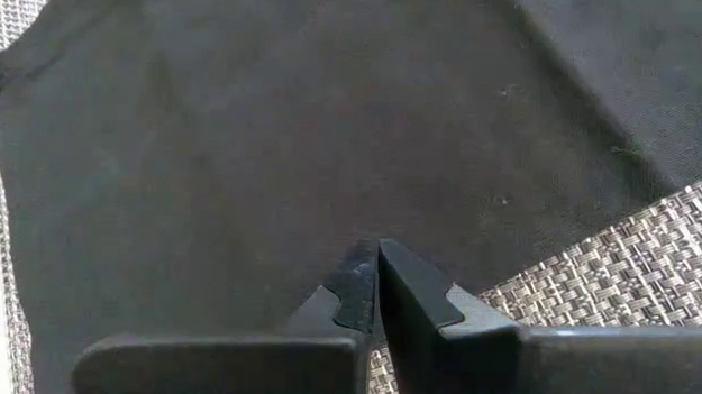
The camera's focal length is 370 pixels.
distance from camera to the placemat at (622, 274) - 102 mm
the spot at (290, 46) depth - 150 mm
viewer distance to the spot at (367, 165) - 131 mm
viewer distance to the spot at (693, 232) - 99 mm
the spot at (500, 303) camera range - 111 mm
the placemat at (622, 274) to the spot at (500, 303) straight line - 34 mm
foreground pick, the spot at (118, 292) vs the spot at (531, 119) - the spot at (531, 119)
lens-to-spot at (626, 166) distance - 106 mm
